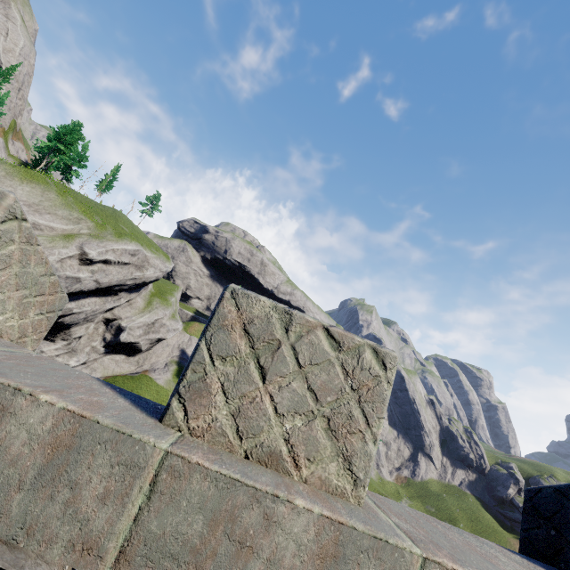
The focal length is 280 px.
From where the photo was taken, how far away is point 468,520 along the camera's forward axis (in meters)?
62.1

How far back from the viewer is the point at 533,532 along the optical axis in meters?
2.70

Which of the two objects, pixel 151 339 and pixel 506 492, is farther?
pixel 506 492

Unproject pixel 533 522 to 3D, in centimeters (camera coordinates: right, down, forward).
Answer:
(238, 227, 273)

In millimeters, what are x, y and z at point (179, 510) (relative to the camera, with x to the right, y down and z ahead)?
(-485, 1038, 1311)

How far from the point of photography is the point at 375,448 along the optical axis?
1.85m

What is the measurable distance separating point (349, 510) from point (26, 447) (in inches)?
64.5

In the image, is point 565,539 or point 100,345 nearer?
point 565,539

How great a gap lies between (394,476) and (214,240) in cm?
7751

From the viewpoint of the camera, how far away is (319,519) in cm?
137

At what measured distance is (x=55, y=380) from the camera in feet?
5.63

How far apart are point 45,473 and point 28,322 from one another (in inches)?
74.3

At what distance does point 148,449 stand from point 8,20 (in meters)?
93.1

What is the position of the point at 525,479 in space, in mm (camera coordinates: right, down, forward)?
(61919, 50016, 73250)

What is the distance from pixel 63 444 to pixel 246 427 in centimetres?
92

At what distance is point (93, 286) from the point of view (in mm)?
34219

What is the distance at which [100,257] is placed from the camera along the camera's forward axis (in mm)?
33031

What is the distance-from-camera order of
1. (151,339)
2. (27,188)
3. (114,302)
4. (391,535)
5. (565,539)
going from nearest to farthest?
1. (391,535)
2. (565,539)
3. (27,188)
4. (114,302)
5. (151,339)

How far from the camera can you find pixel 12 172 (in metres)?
31.1

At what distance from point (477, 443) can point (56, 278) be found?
105 meters

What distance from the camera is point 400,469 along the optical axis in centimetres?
7588

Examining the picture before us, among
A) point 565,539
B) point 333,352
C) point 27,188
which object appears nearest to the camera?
point 333,352

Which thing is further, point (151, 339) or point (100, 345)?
point (151, 339)
